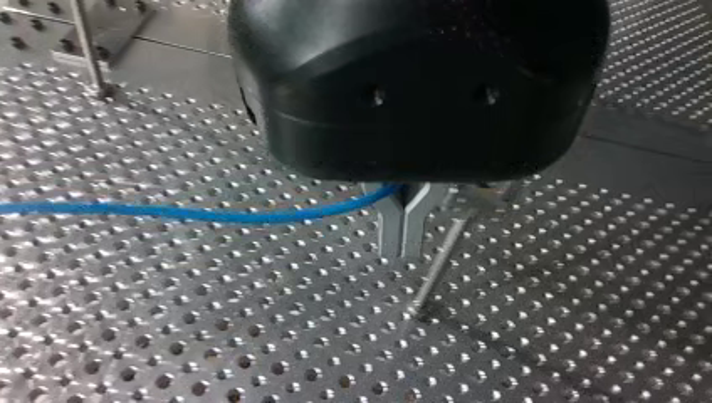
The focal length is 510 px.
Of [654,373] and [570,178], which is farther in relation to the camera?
[570,178]

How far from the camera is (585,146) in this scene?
47.6 centimetres

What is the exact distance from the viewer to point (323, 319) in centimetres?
33.0

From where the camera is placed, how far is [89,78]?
1.406 feet

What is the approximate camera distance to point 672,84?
1.859ft

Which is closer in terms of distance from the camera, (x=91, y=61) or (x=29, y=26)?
(x=91, y=61)

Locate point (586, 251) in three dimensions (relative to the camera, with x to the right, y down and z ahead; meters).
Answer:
(0.174, 0.026, 0.395)

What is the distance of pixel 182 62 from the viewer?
1.510ft

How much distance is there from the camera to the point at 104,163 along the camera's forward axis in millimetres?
375

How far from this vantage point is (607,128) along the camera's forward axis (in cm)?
49.9

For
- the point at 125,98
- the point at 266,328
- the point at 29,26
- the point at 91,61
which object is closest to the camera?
the point at 266,328

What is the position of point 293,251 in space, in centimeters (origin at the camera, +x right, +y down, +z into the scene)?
(-4.8, 2.3, 35.3)

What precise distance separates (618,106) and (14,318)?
54.5 centimetres

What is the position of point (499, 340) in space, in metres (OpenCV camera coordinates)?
(0.091, 0.081, 0.336)

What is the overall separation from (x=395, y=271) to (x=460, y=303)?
0.05m

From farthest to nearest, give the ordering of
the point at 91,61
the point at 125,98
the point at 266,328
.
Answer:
1. the point at 125,98
2. the point at 91,61
3. the point at 266,328

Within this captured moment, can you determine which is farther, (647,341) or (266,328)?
(647,341)

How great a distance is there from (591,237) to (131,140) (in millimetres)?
367

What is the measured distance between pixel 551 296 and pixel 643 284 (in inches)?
3.11

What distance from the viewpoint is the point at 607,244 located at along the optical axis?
0.40 metres

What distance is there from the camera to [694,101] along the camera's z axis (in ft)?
1.81

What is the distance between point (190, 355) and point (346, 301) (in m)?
0.10

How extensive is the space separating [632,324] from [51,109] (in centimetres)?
46.3
